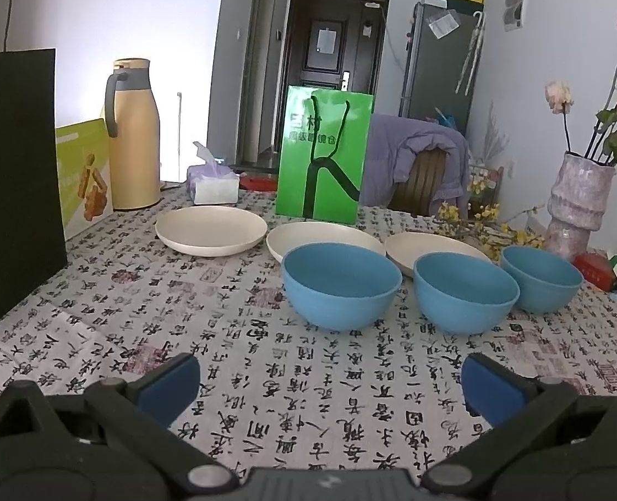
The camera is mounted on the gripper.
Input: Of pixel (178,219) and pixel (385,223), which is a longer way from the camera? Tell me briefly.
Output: Pixel (385,223) is deeper.
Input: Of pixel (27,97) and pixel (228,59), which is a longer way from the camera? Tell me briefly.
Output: Pixel (228,59) is deeper.
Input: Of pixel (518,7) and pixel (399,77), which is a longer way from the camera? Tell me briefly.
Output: Pixel (399,77) is deeper.
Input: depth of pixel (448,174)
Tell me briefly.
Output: Looks like 1.46 metres.
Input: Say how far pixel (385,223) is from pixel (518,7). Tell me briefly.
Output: That's roughly 2.16 metres.
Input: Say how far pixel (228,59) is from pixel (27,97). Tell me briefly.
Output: Roughly 3.14 metres.
